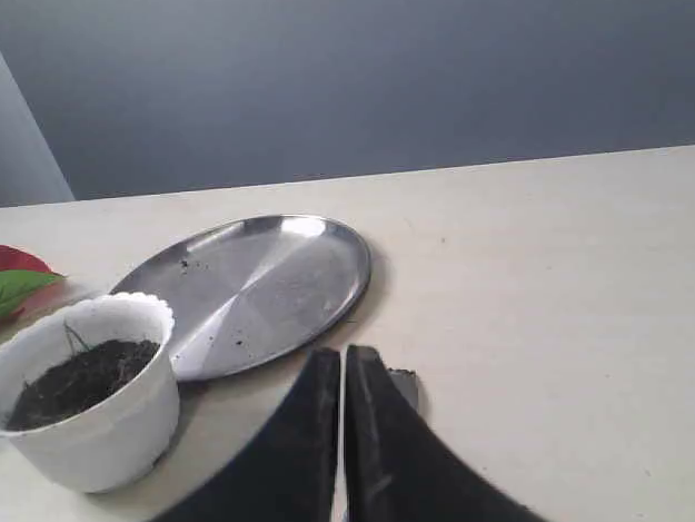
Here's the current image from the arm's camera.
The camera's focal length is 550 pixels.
[INFO] the spot at [70, 125] camera distance: 109.1 cm.
[INFO] the pot distance from viewpoint: 32.3 cm.
[INFO] the plate at [259, 285] depth estimate: 52.2 cm.
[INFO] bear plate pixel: No bear plate visible.
